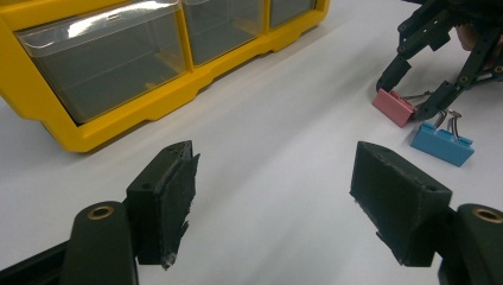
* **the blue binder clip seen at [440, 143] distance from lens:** 22 centimeters
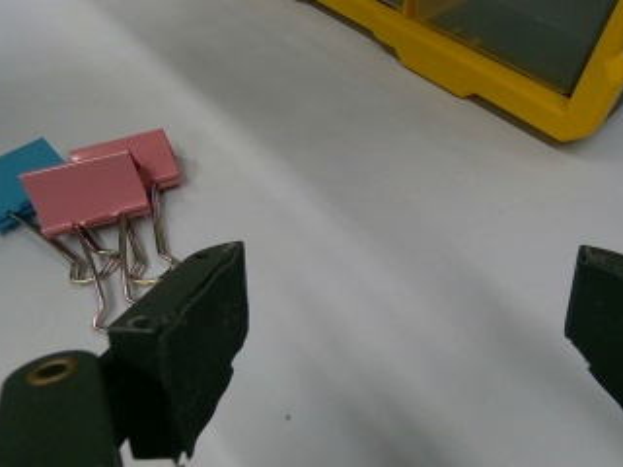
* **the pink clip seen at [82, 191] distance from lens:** 18 centimeters
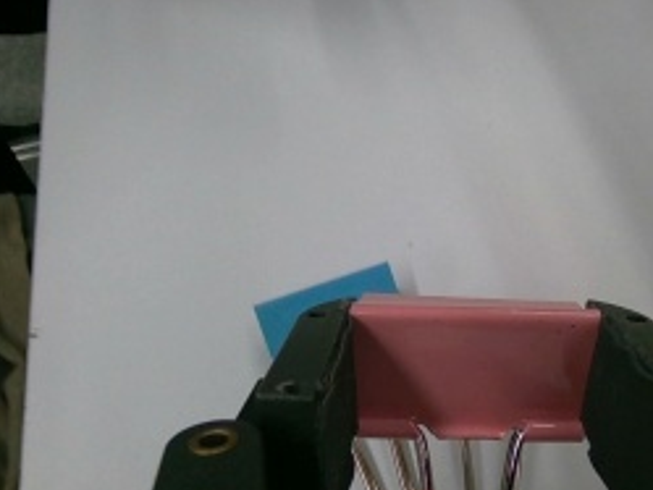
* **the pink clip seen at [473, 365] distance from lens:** 8 centimeters
